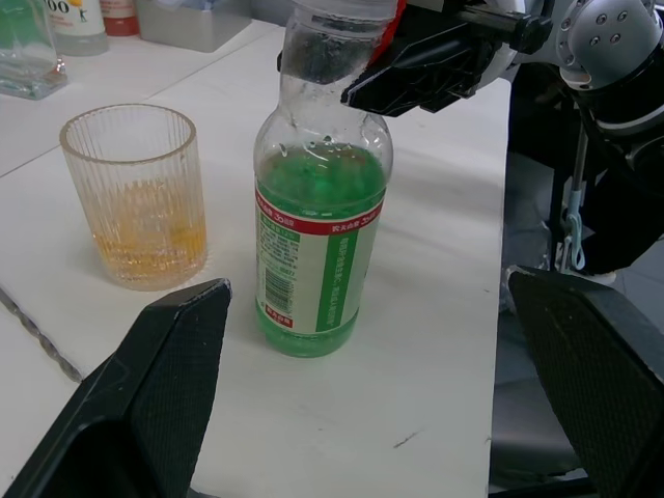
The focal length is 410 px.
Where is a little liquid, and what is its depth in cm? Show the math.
Position in the image: (145, 244)
Edges: (101, 254), (202, 215)
Span in the image = sqrt((202 - 101)^2 + (254 - 215)^2) = 108 px
Actual span: about 6.4 cm
Depth = focal length * actual span / span in the image = 410 * 6.4 / 108 = 24.3 cm
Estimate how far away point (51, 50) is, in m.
0.416
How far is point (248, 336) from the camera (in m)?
0.243
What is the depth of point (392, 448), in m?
0.203
